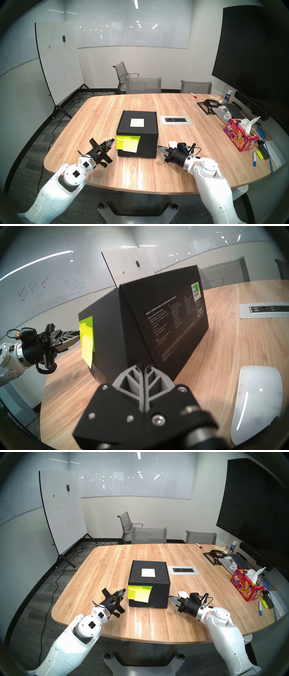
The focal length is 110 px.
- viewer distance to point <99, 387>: 75 millimetres
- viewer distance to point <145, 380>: 89 millimetres
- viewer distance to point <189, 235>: 1855 millimetres
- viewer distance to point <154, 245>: 2419 millimetres
